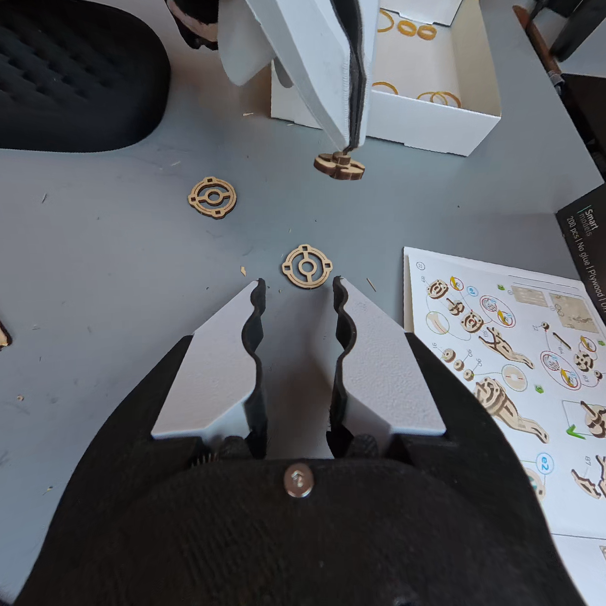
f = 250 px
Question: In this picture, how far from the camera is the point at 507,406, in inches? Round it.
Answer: About 5 in.

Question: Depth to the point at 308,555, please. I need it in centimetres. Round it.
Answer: About 4 cm.

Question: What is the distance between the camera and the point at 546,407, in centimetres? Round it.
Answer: About 14 cm.

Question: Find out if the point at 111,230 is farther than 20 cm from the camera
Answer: No.

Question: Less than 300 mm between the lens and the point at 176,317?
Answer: Yes.

